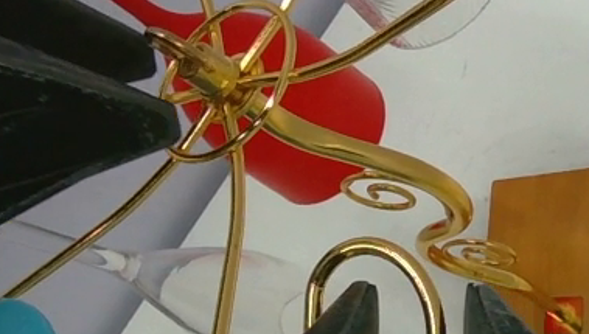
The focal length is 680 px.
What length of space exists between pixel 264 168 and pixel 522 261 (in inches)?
7.97

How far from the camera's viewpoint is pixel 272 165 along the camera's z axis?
35.6 cm

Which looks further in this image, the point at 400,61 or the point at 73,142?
the point at 400,61

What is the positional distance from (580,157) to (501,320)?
0.404 meters

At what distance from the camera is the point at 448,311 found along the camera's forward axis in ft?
1.607

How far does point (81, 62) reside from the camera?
8.49 inches

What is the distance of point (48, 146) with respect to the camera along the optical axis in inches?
7.29

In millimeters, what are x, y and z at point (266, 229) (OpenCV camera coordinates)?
(-24, 59, 657)

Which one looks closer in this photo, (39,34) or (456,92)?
(39,34)

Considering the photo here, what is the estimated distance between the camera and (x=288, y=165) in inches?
13.96

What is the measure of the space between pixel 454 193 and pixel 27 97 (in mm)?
151

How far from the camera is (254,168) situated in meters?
0.363

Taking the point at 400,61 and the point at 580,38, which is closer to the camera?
the point at 580,38

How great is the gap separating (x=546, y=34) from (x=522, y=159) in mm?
115

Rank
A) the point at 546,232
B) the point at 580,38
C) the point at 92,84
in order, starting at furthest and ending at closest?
the point at 580,38, the point at 546,232, the point at 92,84

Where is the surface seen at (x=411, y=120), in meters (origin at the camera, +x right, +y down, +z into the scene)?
(0.105, -0.042, 0.598)

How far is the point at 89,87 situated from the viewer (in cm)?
18.2

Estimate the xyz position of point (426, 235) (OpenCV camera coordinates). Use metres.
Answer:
(0.064, 0.033, 0.318)

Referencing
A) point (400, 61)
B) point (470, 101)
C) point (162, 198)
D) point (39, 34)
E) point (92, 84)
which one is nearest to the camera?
point (92, 84)

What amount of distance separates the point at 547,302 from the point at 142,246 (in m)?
0.448

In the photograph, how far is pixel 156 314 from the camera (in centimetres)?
70.3

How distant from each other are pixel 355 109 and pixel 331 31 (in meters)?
0.390

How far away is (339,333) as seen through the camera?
0.353 feet
